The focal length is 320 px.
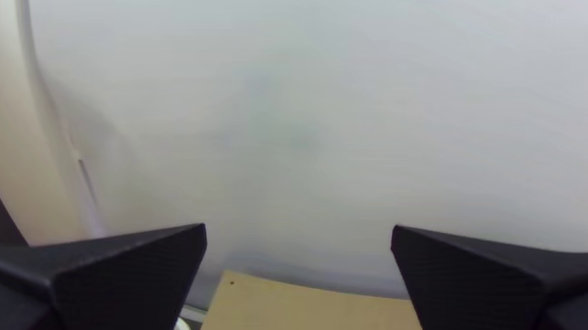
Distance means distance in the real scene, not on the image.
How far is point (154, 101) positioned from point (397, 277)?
59.9 cm

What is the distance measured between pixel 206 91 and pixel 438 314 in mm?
453

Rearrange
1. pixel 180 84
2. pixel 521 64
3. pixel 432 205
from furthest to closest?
pixel 432 205, pixel 180 84, pixel 521 64

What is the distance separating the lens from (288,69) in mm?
425

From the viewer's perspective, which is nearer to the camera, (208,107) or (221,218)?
(208,107)

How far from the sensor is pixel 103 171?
1.984 feet

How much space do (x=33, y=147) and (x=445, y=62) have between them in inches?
35.12

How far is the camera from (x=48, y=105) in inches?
20.81

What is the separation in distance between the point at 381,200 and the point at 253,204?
0.232 meters

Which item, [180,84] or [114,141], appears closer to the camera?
[180,84]

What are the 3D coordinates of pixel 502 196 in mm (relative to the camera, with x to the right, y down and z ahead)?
(381, 62, 487)

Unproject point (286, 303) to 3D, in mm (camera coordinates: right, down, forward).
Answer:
(-15, 267, 566)

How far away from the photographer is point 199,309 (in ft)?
2.811

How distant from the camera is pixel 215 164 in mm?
540

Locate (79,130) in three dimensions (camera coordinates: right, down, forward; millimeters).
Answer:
(-453, -69, 553)

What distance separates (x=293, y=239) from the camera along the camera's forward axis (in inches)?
24.28

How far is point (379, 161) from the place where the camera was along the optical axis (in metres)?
0.488

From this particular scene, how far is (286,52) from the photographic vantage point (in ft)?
1.352

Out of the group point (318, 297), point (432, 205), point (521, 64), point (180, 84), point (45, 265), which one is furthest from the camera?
point (318, 297)

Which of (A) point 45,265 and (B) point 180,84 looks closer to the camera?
(A) point 45,265

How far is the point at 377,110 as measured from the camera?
1.439 ft

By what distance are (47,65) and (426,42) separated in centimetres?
69.0

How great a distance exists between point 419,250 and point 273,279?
0.666 m
